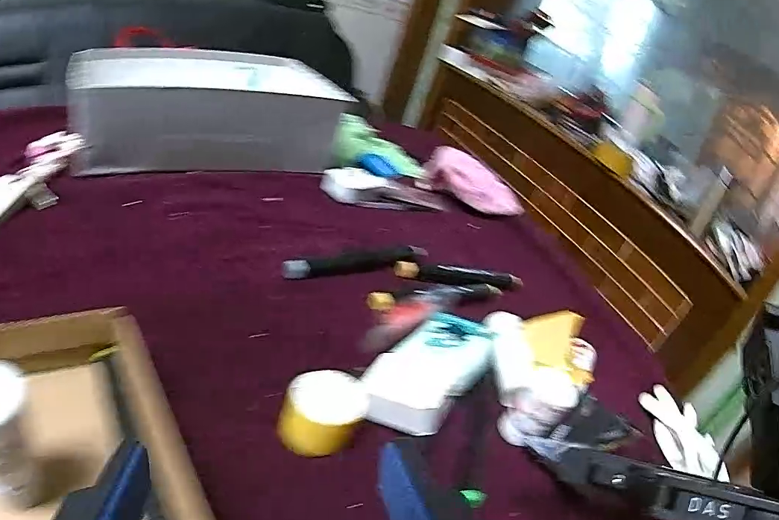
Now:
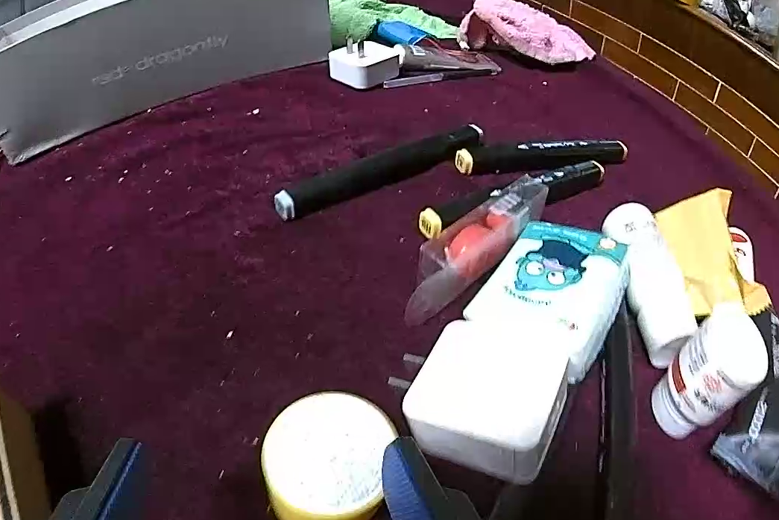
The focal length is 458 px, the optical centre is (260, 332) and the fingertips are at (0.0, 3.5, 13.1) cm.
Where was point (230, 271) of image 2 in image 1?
[256, 301]
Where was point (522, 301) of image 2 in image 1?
[427, 350]
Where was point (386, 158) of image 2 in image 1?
[360, 256]
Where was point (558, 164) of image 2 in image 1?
[466, 283]
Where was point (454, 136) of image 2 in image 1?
[403, 251]
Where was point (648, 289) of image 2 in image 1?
[505, 358]
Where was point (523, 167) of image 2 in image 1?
[442, 281]
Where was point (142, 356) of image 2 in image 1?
[196, 337]
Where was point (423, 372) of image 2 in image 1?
[364, 375]
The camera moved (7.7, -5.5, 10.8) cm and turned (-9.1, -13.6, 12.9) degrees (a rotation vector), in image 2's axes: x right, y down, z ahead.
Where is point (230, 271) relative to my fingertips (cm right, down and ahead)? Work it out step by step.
Same point in image 1: (256, 301)
Lens distortion: small
With the camera's turn undone = (256, 301) rotated by (9.1, 13.6, -12.9) degrees = (351, 214)
Shift in x = 351 − 230 = 121 px
Pixels from centre = 351 − 260 = 91 px
Depth = (focal length × move right − pixels from centre × move ahead) ÷ shift = (458 × 7.7 − 91 × 10.8) ÷ 121 = (3526.6 − 982.8) ÷ 121 = 2543.8 ÷ 121 = 21.0 cm
Right of the camera = (x − centre x) × depth ÷ focal length = (230 − 260) × 21.0 ÷ 458 = -1.4 cm
Down from the camera = (y − centre y) × depth ÷ focal length = (271 − 332) × 21.0 ÷ 458 = -2.8 cm
From the fingertips = (right, down, depth) − fingertips = (-1.4, -2.8, 21.0) − (0.0, 3.5, 13.1) = (-1.4, -6.3, 7.9) cm
Between the fingers? no
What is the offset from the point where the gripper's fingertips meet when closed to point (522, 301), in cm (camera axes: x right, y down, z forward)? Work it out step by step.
Same point in image 1: (427, 350)
Lens distortion: noticeable, but triangulation still works here
With the camera's turn undone = (427, 350) rotated by (9.1, 13.6, -12.9) degrees = (558, 218)
Shift in y = 218 − 301 = -83 px
Pixels from centre = 218 − 332 = -114 px
Depth = (focal length × move down − pixels from centre × move ahead) ÷ shift = (458 × (-5.5) − (-114) × 10.8) ÷ (-83) = (-2519 − (-1231.2)) ÷ (-83) = -1287.8 ÷ (-83) = 15.5 cm
Right of the camera ≈ 10.1 cm
Down from the camera ≈ -1.2 cm
From the fingertips = (right, down, depth) − fingertips = (10.1, -1.2, 15.5) − (0.0, 3.5, 13.1) = (10.1, -4.7, 2.4) cm
Between the fingers? no
